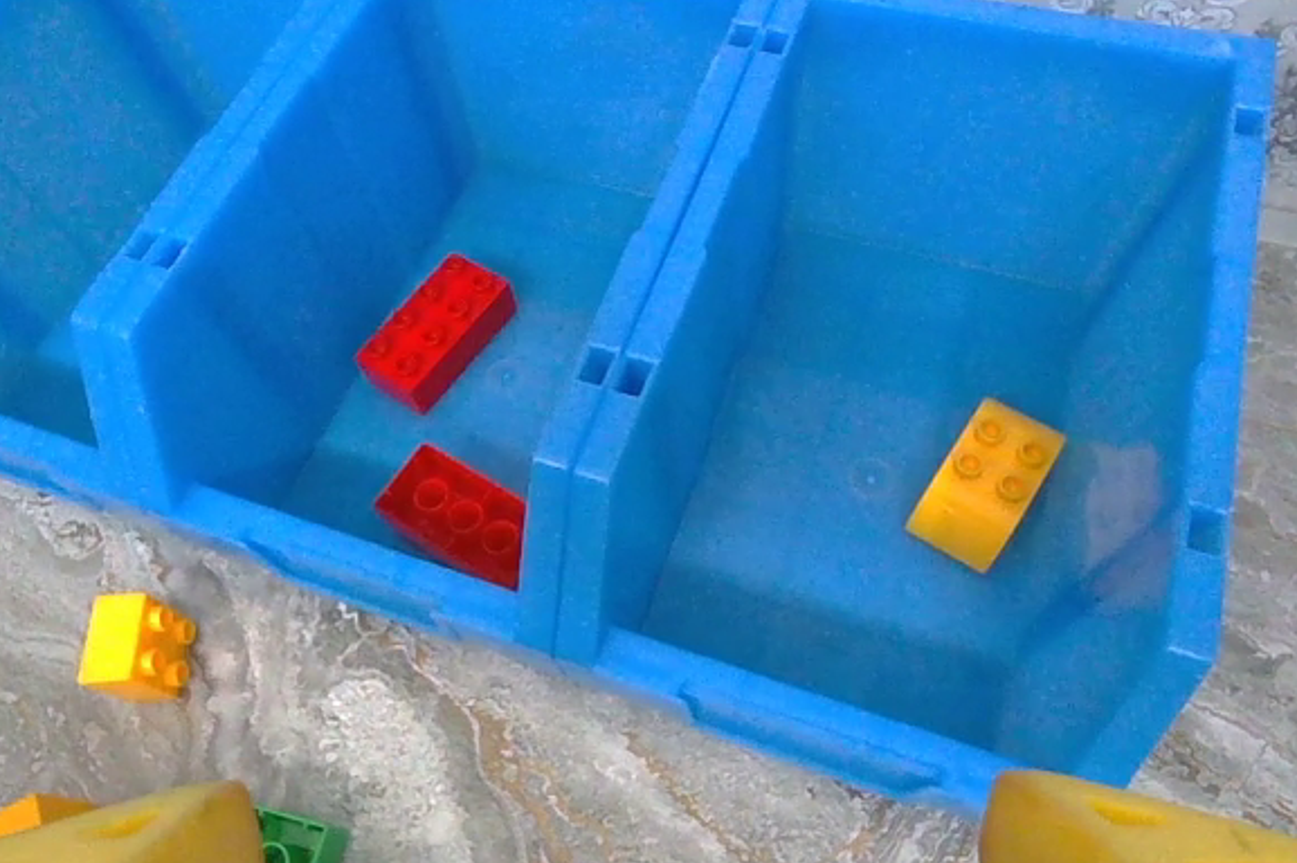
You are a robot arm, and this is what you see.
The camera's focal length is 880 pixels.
Question: Is the red lego at (425, 342) too wide to go between the gripper's fingers at their full opening of 2 centimeters? Reply YES or NO.
Answer: YES.

Question: Going from the red lego at (425, 342) to the green lego brick at (302, 848), what are the camera-frame left/right, up/down and forward/back distances? In cm, please.
Answer: Left by 2.5 centimeters, down by 17.4 centimeters, back by 7.1 centimeters.

